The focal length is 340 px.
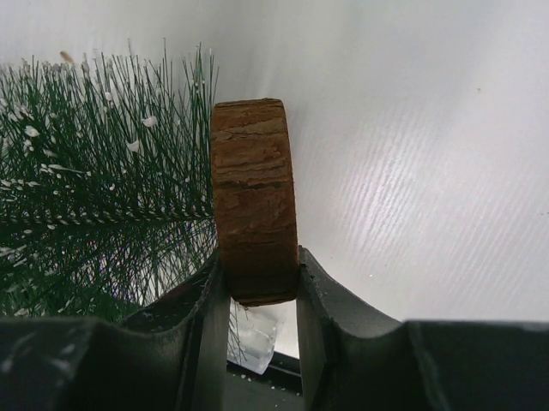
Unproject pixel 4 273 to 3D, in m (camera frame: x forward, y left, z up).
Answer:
(0.176, 0.143, -0.035)

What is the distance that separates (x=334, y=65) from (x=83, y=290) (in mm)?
184

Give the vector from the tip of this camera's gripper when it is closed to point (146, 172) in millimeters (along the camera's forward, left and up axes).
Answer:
(22, 62, 38)

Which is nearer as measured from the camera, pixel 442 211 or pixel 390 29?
pixel 390 29

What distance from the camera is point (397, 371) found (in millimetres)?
37

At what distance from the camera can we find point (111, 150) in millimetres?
176

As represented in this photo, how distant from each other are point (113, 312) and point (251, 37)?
0.17 m

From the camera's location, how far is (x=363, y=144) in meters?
0.20

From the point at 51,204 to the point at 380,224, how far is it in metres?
0.18

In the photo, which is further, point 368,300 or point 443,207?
point 368,300

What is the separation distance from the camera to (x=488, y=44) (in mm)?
176

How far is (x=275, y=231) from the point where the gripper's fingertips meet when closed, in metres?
0.04

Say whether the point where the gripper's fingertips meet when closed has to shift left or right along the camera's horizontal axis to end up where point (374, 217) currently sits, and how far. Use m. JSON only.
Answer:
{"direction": "right", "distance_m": 0.065}

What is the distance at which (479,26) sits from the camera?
17.4 centimetres

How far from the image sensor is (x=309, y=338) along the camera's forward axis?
0.275ft

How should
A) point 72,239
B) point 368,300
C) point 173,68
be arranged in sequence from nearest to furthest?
1. point 72,239
2. point 173,68
3. point 368,300

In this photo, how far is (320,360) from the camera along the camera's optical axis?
0.07 metres

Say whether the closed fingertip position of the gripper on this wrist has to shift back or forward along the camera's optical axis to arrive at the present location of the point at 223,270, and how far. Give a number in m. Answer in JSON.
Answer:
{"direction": "back", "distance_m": 0.031}

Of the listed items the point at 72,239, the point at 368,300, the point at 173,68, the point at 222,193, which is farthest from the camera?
the point at 368,300

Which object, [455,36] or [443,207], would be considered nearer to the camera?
[455,36]

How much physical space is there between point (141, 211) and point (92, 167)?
0.04 meters

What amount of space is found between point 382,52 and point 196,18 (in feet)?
0.34

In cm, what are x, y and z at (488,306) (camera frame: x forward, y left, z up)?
(21.4, -13.8, -6.4)

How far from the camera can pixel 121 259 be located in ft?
0.58

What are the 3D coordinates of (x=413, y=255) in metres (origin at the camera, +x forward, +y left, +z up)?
(0.210, -0.088, -0.030)

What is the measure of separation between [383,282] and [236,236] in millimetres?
138

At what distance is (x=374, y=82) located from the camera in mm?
186
